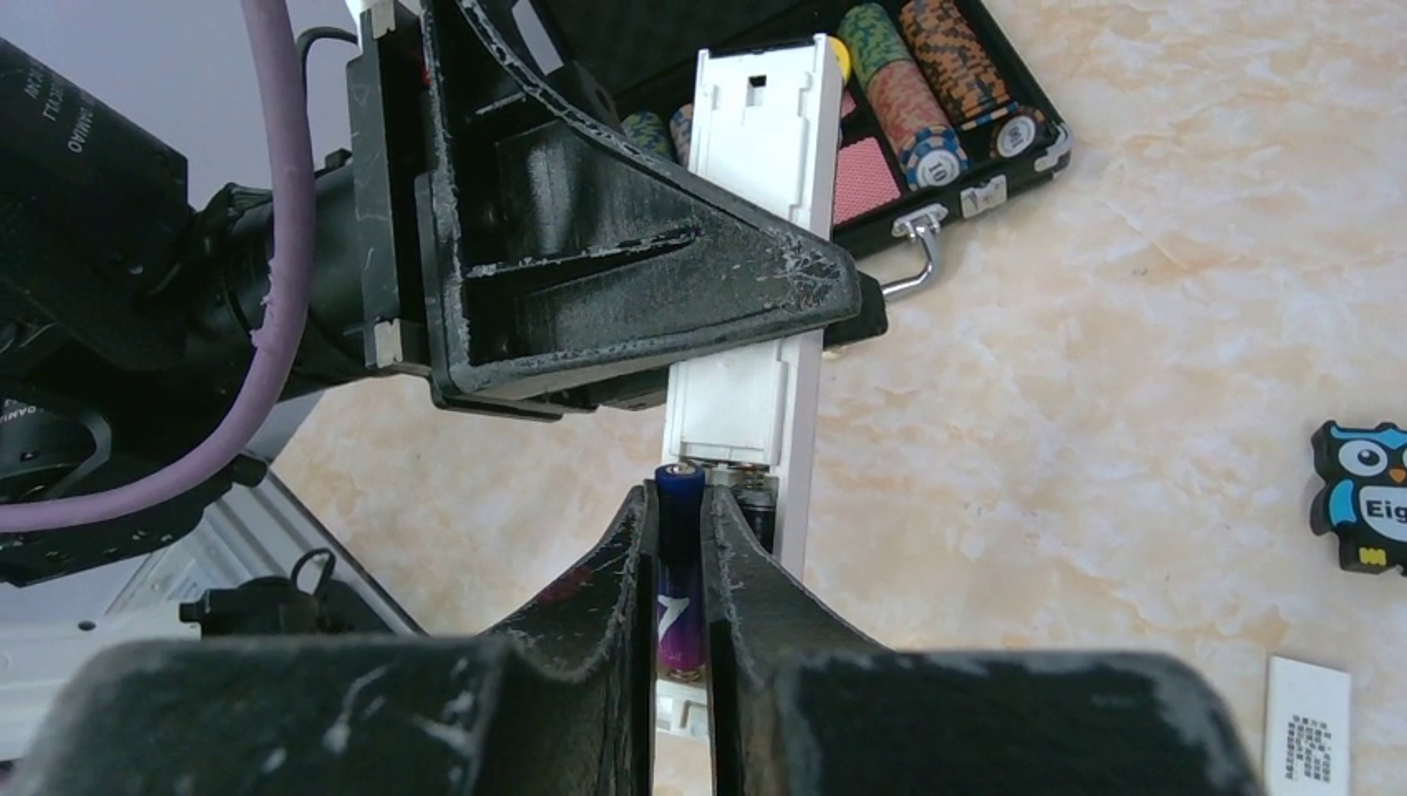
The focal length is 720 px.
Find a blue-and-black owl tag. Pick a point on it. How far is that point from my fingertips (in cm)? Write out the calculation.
Where the fingertips would meet: at (684, 502), depth ≈ 14.9 cm
Blue-and-black owl tag: at (1361, 455), depth ≈ 33.4 cm
Forward = object depth - fingertip depth = 33.4 - 14.9 = 18.5 cm
Right of the fingertips ≈ 31.3 cm
Down from the fingertips ≈ 0.4 cm
Distance = sqrt(forward^2 + right^2 + down^2) = sqrt(18.5^2 + 31.3^2 + 0.4^2) = 36.4 cm
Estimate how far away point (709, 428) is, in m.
0.150
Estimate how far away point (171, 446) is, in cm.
20.9
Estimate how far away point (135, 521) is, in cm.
21.5
